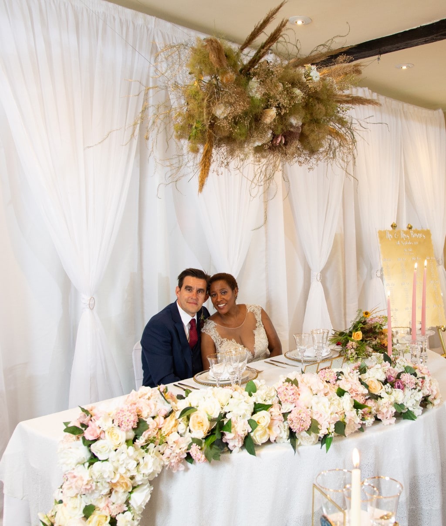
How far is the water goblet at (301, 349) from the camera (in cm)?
265.0
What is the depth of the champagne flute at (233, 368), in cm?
223.8
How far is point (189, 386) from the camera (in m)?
2.54
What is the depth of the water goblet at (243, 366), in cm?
224.0
